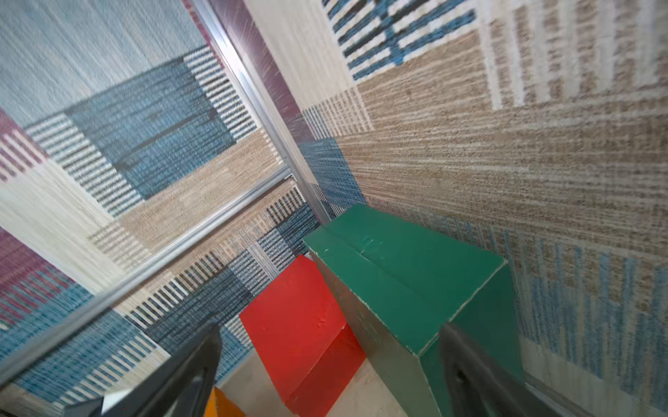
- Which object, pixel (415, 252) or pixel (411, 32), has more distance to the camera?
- pixel (415, 252)
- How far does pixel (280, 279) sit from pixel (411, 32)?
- approximately 67.2cm
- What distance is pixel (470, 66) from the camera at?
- approximately 19.1cm
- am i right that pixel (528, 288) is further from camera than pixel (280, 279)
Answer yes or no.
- no
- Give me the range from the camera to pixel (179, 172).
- approximately 59.0cm
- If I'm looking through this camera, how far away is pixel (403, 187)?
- approximately 36.4cm
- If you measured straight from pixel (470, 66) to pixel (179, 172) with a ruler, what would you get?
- approximately 63.7cm
